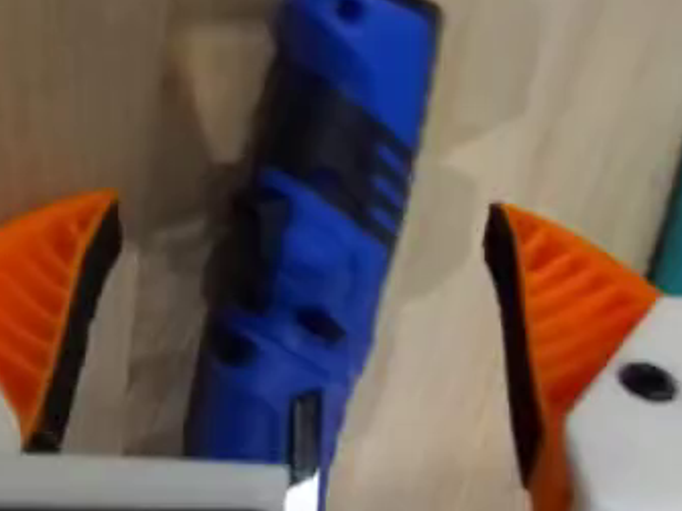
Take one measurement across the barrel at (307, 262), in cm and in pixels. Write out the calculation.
True size ~ 4.4 cm
Endpoints: (224, 242), (384, 282)
Apparent size = sqrt((384 - 224)**2 + (282 - 242)**2) = 165 px
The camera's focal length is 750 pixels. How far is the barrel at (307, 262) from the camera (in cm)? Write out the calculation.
Distance = focal length * true size / apparent size = 750 * 4.4 / 165 = 20.0 cm
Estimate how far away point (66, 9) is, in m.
0.18
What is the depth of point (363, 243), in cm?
18.9
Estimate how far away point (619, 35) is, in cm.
24.4
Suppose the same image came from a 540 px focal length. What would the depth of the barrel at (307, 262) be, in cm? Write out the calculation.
Distance = focal length * true size / apparent size = 540 * 4.4 / 165 = 14.4 cm
